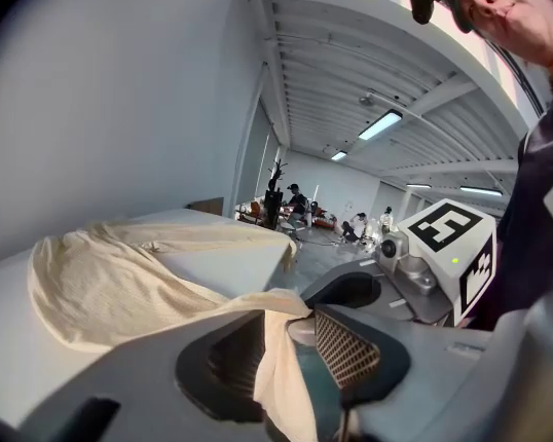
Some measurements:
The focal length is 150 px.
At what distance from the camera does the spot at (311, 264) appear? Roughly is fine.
275 cm
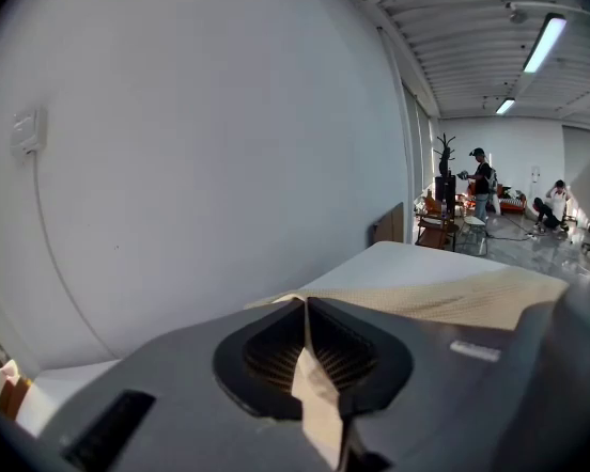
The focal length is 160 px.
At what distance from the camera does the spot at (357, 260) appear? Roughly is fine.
45 cm
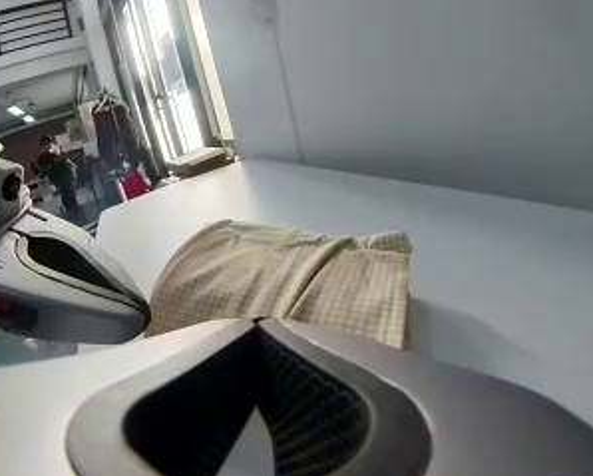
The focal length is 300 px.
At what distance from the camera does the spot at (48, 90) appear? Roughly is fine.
361 cm
